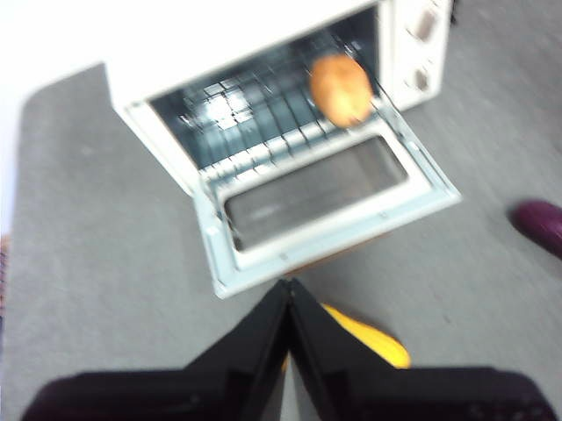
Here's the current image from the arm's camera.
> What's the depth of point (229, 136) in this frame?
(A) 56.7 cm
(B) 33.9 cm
(A) 56.7 cm
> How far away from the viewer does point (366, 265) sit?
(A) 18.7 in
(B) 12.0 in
(A) 18.7 in
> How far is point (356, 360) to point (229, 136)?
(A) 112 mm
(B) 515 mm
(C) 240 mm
(B) 515 mm
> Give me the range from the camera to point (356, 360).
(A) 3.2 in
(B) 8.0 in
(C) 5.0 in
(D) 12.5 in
(A) 3.2 in
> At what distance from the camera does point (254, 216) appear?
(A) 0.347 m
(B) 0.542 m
(B) 0.542 m
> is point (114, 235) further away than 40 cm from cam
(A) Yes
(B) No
(A) Yes
